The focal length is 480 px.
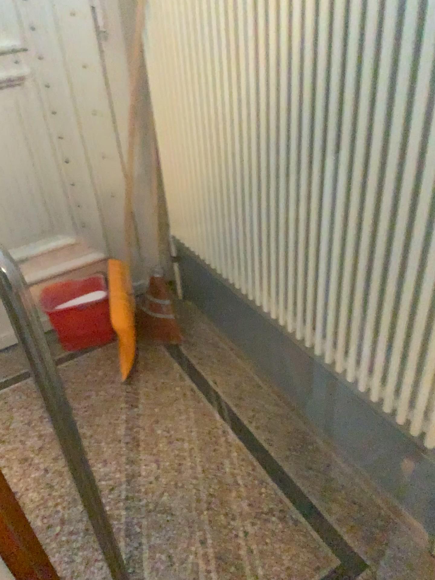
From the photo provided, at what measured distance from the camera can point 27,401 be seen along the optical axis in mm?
2066

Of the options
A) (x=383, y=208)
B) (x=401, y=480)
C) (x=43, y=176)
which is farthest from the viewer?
(x=43, y=176)

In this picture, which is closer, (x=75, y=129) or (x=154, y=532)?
(x=154, y=532)

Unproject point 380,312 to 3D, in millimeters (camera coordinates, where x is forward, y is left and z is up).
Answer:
(818, -277, -49)

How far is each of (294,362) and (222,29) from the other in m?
1.09

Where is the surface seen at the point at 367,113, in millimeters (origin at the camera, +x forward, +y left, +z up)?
(926, -288, 326)

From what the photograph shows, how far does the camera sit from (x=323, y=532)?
147 centimetres

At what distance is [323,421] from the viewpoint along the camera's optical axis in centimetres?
127

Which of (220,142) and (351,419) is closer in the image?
(351,419)

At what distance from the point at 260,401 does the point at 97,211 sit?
1196 mm

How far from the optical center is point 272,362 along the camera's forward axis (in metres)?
1.96

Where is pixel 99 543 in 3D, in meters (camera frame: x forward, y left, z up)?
(0.82, 0.20, -0.44)

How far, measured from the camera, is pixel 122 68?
206 centimetres

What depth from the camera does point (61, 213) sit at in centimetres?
224

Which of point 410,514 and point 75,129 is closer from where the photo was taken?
point 410,514

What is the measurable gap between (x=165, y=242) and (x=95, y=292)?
0.44 metres

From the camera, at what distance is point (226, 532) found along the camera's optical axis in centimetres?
150

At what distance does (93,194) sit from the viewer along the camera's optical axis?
230 centimetres

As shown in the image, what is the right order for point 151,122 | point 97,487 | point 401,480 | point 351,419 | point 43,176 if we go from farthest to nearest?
point 43,176, point 151,122, point 97,487, point 401,480, point 351,419

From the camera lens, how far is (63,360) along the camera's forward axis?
2273 mm

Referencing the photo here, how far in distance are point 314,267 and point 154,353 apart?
1.16m

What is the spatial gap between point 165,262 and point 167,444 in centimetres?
101

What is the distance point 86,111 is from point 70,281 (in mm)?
747
